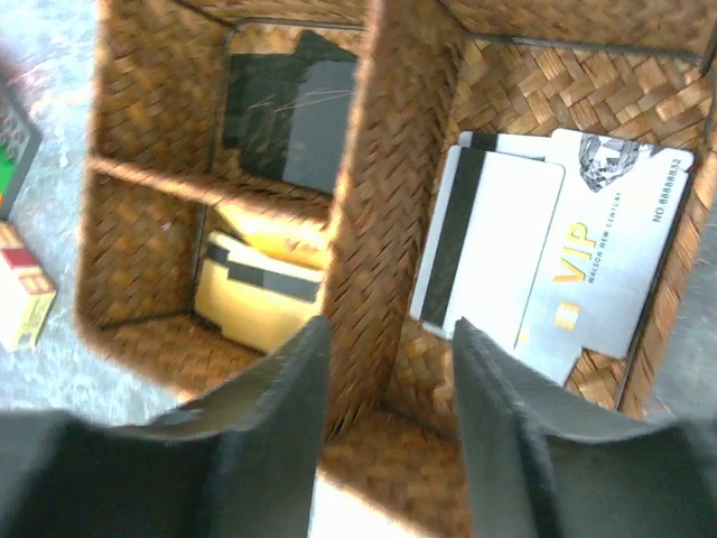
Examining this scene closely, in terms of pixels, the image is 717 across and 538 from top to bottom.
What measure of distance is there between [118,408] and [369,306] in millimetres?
275

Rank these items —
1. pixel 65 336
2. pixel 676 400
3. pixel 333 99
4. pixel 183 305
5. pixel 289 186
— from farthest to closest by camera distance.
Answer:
pixel 65 336
pixel 183 305
pixel 289 186
pixel 333 99
pixel 676 400

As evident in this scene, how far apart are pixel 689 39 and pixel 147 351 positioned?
27.6cm

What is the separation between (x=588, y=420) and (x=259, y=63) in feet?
0.886

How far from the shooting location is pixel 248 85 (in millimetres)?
287

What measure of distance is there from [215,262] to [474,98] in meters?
0.181

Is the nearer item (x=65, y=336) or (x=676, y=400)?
(x=676, y=400)

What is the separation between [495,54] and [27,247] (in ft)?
1.373

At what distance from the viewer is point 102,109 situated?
0.797 ft

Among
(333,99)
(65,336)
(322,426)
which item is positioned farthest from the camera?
(65,336)

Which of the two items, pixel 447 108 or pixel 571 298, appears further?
pixel 447 108

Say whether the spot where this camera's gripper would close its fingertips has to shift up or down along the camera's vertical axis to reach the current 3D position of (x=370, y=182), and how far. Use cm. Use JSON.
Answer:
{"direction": "up", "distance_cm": 5.0}

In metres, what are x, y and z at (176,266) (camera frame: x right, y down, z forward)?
(-0.111, -0.002, 0.306)

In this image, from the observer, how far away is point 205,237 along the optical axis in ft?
1.032

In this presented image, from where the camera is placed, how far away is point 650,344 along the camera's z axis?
12.6 centimetres

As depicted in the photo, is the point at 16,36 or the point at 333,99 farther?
the point at 16,36

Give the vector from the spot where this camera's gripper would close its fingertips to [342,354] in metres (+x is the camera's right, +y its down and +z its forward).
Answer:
(-0.016, 0.018, 0.051)

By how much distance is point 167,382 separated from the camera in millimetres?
235

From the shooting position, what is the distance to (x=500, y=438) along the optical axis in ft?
0.249

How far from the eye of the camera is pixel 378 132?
0.177m

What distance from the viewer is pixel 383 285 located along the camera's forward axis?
0.707 feet

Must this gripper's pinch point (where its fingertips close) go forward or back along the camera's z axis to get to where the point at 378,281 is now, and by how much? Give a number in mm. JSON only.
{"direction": "forward", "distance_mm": 60}

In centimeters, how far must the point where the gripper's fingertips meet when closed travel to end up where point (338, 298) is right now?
4.1

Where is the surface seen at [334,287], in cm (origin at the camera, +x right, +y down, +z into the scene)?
(-0.8, 0.7, 18.0)

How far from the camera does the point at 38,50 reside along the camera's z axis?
1.329 feet

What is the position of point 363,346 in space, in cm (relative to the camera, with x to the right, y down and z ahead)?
(0.3, 3.4, 21.5)

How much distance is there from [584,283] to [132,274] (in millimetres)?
238
